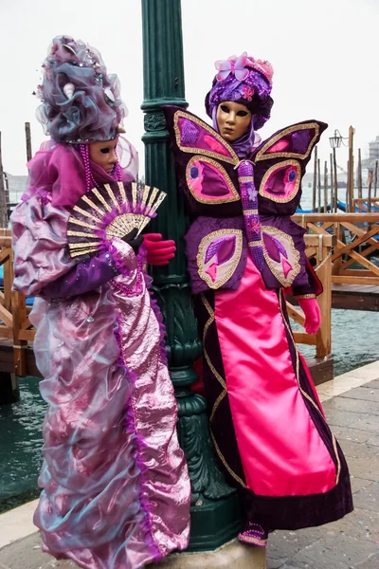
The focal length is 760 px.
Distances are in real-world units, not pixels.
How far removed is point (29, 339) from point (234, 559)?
191 inches

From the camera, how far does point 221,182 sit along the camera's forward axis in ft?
8.41

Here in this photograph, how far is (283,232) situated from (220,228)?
25 centimetres

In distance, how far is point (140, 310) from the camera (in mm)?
2365

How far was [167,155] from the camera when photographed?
2.52 m

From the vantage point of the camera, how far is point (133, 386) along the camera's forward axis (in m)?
2.30

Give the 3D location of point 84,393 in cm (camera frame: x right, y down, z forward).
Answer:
(-31, 32, 228)

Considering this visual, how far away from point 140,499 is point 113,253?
740mm

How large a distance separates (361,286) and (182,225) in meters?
7.46

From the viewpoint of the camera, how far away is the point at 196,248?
254 centimetres

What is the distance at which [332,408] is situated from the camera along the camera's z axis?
15.9 ft

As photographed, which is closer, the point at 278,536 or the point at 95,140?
the point at 95,140

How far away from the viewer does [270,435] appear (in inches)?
97.0

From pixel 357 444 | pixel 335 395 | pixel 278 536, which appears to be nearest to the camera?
pixel 278 536

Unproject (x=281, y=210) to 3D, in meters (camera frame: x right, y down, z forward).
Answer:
(0.32, -0.26, 2.67)

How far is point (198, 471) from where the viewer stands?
2541mm

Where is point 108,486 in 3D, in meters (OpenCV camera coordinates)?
(-0.24, 0.60, 2.27)

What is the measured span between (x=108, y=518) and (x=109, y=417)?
303 millimetres

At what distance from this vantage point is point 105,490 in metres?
2.27

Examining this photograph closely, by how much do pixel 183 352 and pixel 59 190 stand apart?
67cm

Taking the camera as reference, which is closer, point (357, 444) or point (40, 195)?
point (40, 195)

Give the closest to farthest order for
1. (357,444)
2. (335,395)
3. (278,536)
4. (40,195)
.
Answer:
1. (40,195)
2. (278,536)
3. (357,444)
4. (335,395)
